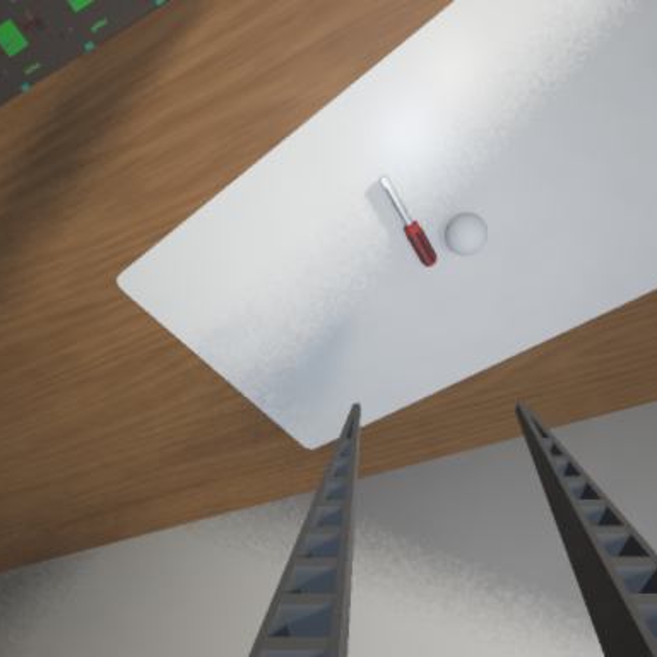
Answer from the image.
the ball at [466, 233] lateral offset from the fingertips - Right 5.9cm
point [377, 264] separation from fingertips - 29.4cm
end effector approach offset of the ball at [466, 233] - 24.6cm
left or right from the gripper to point [214, 84] - Left
hand-cam up/down offset from the tool axis to point [214, 84] - Up 11.6cm
the screwdriver at [409, 226] ahead of fingertips along the gripper's axis - 27.0cm
point [344, 149] L/R of the jaws - Left
point [344, 149] approach depth from the jaw tips - 28.4cm
